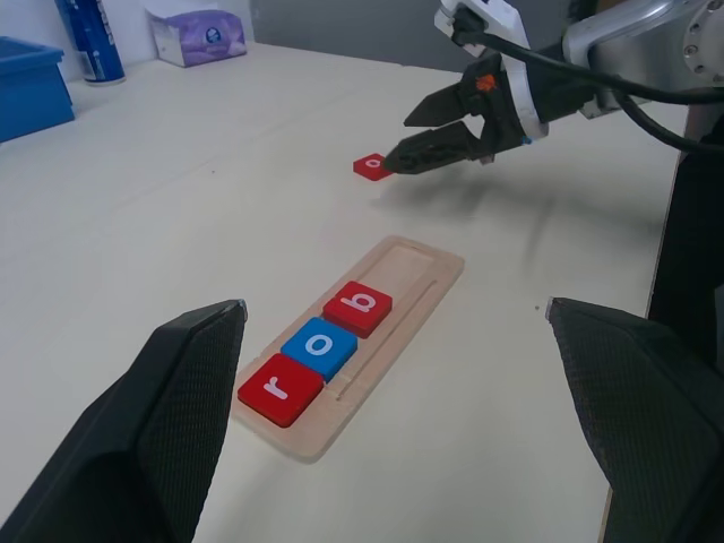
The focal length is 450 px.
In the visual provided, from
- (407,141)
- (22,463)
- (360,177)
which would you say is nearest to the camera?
(22,463)

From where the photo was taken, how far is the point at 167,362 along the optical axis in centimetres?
6.8

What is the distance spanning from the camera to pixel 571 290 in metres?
0.297

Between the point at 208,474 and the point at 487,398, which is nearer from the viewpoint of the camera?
the point at 208,474

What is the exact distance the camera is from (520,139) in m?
0.322

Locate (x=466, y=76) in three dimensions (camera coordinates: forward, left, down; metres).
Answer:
(0.318, -0.073, -0.133)

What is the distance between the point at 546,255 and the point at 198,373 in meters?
0.300

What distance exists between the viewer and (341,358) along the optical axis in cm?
24.0

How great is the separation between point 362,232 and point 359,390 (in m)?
0.156

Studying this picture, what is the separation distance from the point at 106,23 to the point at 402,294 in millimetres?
725

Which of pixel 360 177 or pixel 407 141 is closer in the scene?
pixel 407 141

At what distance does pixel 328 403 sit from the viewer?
0.732 feet

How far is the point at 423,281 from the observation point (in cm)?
30.3

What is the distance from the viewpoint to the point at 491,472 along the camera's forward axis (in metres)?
0.198

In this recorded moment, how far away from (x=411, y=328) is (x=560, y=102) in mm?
180

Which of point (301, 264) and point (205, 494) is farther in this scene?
point (301, 264)

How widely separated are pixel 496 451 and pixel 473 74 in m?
0.243

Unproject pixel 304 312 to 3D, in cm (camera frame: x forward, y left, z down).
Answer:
(28.2, 3.6, 2.9)

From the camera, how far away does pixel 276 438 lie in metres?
0.209

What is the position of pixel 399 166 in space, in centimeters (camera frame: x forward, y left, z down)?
(36.0, -3.0, -7.8)

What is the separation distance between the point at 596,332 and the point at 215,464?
0.076 m

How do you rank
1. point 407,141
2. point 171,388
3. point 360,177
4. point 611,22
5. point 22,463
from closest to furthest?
point 171,388, point 22,463, point 611,22, point 407,141, point 360,177

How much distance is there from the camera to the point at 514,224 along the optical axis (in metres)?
0.358
